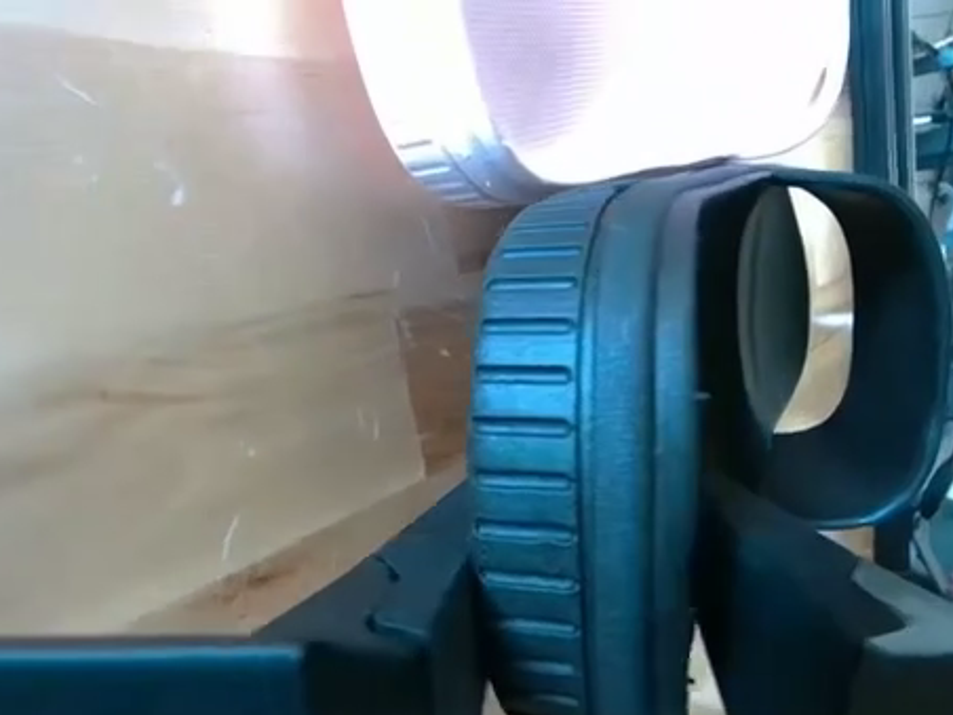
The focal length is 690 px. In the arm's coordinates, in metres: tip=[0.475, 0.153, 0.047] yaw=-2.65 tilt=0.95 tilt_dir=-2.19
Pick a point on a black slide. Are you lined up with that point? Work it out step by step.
Black slide: at (580, 465)
Spot straight below the gripper: (372, 478)
Gap right in the picture: about -0.027 m (measured in the arm's xy plane; from this camera angle, the point appears right of the landing spot)
Gap up in the picture: about 0.009 m
Picture right, in the arm's axes = (cos(yaw), sin(yaw)) = (cos(-2.65), sin(-2.65)) = (-0.882, -0.472)
Picture up, in the arm's axes = (-sin(yaw), cos(yaw)) = (0.472, -0.882)
Move = gap right * picture right + gap up * picture up = -0.027 * (-0.882, -0.472) + 0.009 * (0.472, -0.882) = (0.028, 0.005) m
Goal = tip + move = (0.475, 0.153) + (0.028, 0.005) = (0.503, 0.158) m
Distance to move = sqrt(0.028^2 + 0.005^2) = 0.028 m
Lined up (within 0.02 m)? 0.028 >= 0.02, so no
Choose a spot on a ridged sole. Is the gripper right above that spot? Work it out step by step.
Ridged sole: at (507, 635)
Spot straight below the gripper: (372, 478)
Gap right in the picture: about -0.030 m (measured in the arm's xy plane; from this camera angle, the point appears right of the landing spot)
Gap up in the picture: about -0.011 m
Picture right, in the arm's axes = (cos(yaw), sin(yaw)) = (cos(-2.65), sin(-2.65)) = (-0.882, -0.472)
Picture up, in the arm's axes = (-sin(yaw), cos(yaw)) = (0.472, -0.882)
Move = gap right * picture right + gap up * picture up = -0.030 * (-0.882, -0.472) + (-0.011) * (0.472, -0.882) = (0.021, 0.024) m
Goal = tip + move = (0.475, 0.153) + (0.021, 0.024) = (0.496, 0.177) m
Distance to move = sqrt(0.021^2 + 0.024^2) = 0.032 m
Lined up (within 0.02 m)? 0.032 >= 0.02, so no
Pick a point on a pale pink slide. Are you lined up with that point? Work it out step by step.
Pale pink slide: at (601, 87)
Spot straight below the gripper: (372, 478)
Gap right in the picture: about 0.047 m
Gap up in the picture: about 0.094 m
Picture right, in the arm's axes = (cos(yaw), sin(yaw)) = (cos(-2.65), sin(-2.65)) = (-0.882, -0.472)
Picture up, in the arm's axes = (-sin(yaw), cos(yaw)) = (0.472, -0.882)
Move = gap right * picture right + gap up * picture up = 0.047 * (-0.882, -0.472) + 0.094 * (0.472, -0.882) = (0.003, -0.105) m
Goal = tip + move = (0.475, 0.153) + (0.003, -0.105) = (0.478, 0.048) m
Distance to move = sqrt(0.003^2 + (-0.105)^2) = 0.105 m
Lined up (within 0.02 m)? 0.105 >= 0.02, so no
